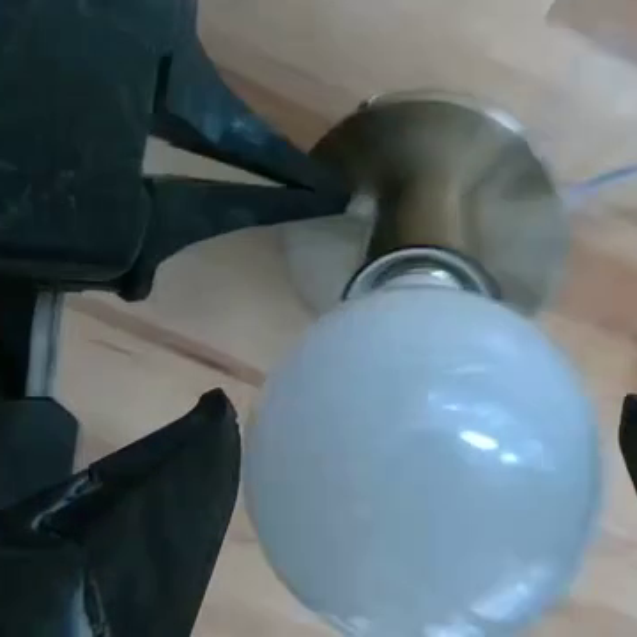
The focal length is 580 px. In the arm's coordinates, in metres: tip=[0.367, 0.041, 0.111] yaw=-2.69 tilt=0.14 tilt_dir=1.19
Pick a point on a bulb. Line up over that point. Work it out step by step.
Bulb: at (425, 462)
Spot straight below the gripper: (434, 420)
Gap right in the picture ≈ -0.001 m
Gap up in the picture ≈ 0.008 m (as if seen from straight overhead; perspective puts the point's pixel below the landing spot)
Picture right, in the arm's axes = (cos(yaw), sin(yaw)) = (cos(-2.69), sin(-2.69)) = (-0.900, -0.436)
Picture up, in the arm's axes = (-sin(yaw), cos(yaw)) = (0.436, -0.900)
Move = gap right × picture right + gap up × picture up = -0.001 × (-0.900, -0.436) + 0.008 × (0.436, -0.900) = (0.004, -0.007) m
Target = tip + move = (0.367, 0.041) + (0.004, -0.007) = (0.371, 0.034) m
Distance to move = √(0.004² + (-0.007)²) = 0.008 m
Lined up already (within 0.02 m)? 0.008 < 0.02, so yes
